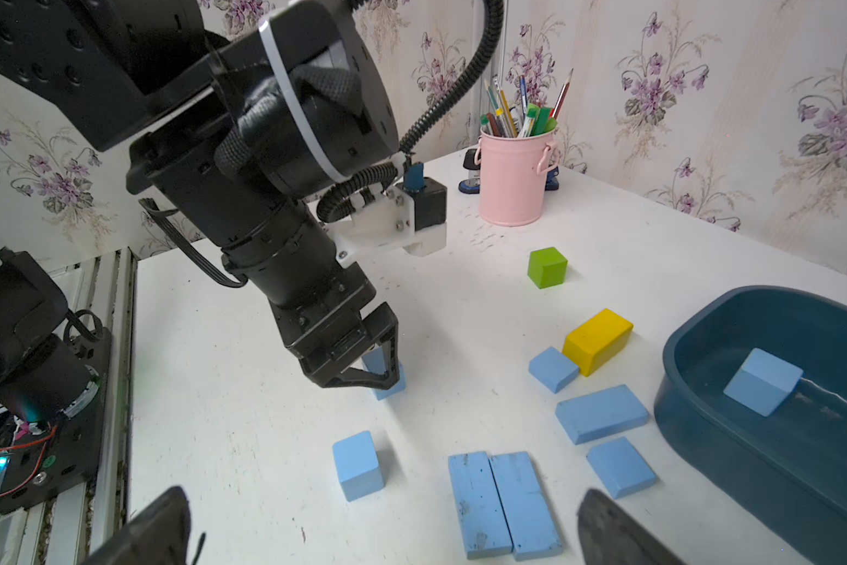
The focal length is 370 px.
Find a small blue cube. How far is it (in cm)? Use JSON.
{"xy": [762, 383], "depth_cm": 27.8}
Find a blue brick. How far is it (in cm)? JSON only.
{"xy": [595, 415], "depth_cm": 29.0}
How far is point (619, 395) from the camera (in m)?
0.300
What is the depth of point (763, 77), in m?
0.426
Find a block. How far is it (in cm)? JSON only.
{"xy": [482, 522], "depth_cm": 24.3}
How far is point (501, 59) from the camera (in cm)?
73.2
